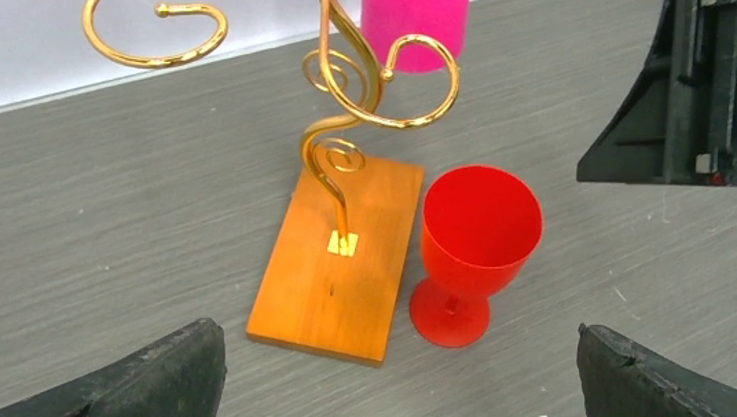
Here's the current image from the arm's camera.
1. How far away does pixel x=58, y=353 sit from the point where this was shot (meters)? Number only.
0.512
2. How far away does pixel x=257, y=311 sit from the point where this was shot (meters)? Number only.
0.517
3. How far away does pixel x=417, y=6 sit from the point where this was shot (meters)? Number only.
0.419
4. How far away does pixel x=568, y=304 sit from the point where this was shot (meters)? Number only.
0.550
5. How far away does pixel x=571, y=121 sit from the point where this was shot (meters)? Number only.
0.683
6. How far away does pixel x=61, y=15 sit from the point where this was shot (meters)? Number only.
0.635
